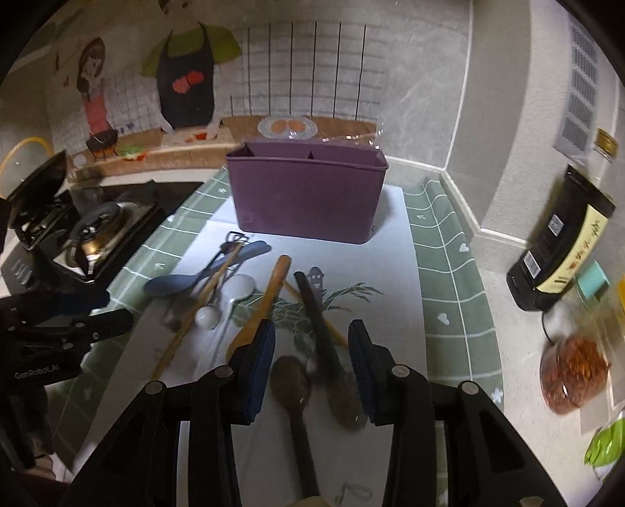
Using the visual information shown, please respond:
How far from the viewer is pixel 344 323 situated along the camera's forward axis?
22.8 cm

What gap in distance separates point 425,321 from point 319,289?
11.9 centimetres

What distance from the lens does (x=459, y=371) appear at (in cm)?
18.3

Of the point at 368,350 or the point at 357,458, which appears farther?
the point at 357,458

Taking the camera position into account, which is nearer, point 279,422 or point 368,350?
point 368,350

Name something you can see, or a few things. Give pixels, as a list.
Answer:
- pan [35,195]
- dark sauce bottle [563,242]

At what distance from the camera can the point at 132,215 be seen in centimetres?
34.0

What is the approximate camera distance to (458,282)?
259 millimetres

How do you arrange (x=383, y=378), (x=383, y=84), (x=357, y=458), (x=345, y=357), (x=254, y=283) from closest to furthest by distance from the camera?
(x=383, y=378)
(x=357, y=458)
(x=345, y=357)
(x=254, y=283)
(x=383, y=84)

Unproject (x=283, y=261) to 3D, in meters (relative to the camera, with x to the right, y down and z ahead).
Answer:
(-0.033, -0.004, 0.277)

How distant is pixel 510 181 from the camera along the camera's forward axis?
0.670 ft

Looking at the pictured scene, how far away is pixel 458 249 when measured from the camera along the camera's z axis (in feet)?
0.914

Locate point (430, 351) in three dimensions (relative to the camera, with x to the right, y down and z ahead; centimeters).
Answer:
(11.5, 8.5, 20.3)

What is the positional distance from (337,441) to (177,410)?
0.139 m

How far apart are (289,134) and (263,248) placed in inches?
10.25

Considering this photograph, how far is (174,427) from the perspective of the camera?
58 mm

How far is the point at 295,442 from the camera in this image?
0.146m

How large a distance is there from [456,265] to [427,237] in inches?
2.80
